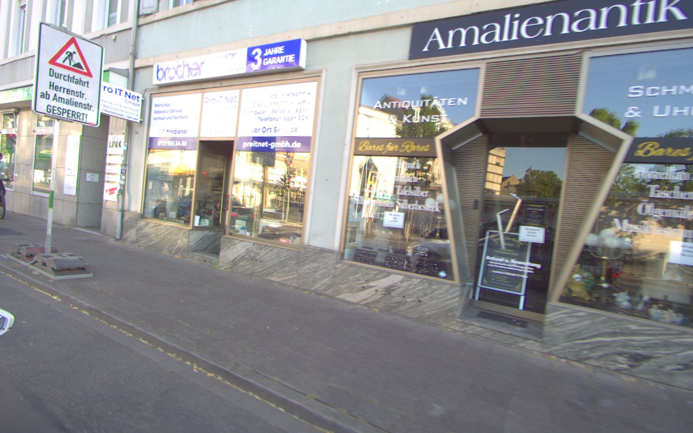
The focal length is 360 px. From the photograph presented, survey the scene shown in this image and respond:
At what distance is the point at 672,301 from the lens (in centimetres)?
425

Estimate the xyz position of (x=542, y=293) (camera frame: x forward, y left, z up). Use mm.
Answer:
(7133, -3898, -1298)

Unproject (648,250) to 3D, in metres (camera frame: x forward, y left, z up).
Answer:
(8.17, -6.89, -0.54)

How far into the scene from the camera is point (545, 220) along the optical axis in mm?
4779

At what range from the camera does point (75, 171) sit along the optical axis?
948 cm

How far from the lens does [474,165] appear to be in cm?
513

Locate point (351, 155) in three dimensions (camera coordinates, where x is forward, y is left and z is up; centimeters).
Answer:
(533, -5, 102)

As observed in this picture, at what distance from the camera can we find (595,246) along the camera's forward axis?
437cm

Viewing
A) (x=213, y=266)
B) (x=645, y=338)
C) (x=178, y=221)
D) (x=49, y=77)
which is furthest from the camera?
(x=178, y=221)

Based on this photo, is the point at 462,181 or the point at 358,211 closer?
the point at 462,181

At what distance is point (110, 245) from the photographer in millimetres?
7693

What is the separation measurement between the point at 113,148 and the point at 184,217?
2550 millimetres

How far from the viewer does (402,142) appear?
4.89 m

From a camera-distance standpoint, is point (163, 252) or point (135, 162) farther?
point (135, 162)

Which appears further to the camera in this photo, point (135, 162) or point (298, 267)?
point (135, 162)

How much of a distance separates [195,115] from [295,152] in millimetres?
2690

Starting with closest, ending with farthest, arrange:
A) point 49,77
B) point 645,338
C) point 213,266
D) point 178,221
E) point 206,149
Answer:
point 645,338 → point 49,77 → point 213,266 → point 206,149 → point 178,221

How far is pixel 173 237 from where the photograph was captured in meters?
7.32

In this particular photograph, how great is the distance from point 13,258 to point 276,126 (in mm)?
4448

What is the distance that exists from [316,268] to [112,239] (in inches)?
236

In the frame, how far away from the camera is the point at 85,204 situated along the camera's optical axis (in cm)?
968

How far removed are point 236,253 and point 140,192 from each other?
134 inches

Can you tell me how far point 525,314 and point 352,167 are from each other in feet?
10.3
